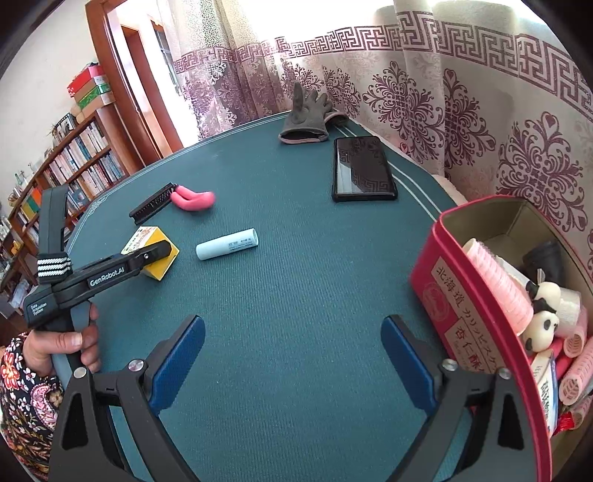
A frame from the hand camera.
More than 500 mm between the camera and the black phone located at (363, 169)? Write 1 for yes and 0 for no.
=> 0
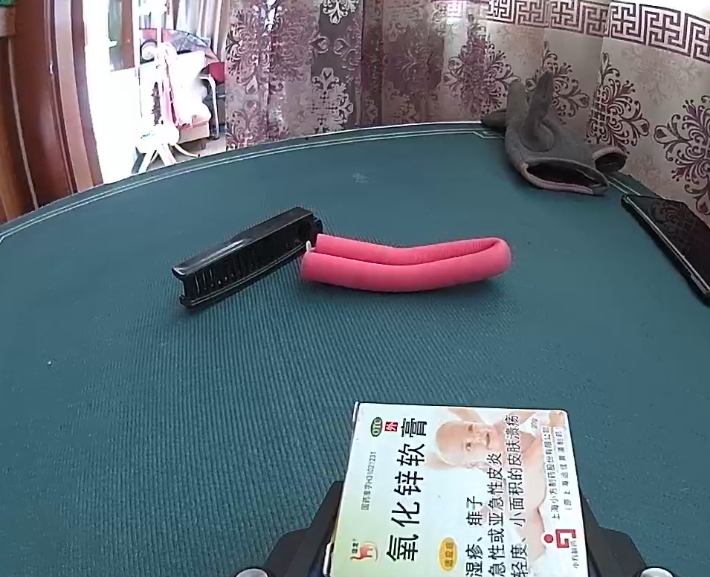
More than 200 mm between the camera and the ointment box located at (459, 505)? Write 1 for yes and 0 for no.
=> 0
